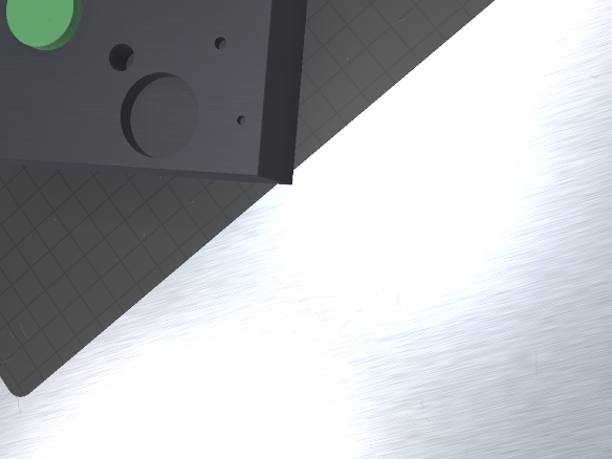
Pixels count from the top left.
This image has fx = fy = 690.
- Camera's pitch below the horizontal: 74 degrees
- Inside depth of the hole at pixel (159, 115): 1 cm
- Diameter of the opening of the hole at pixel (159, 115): 4 cm
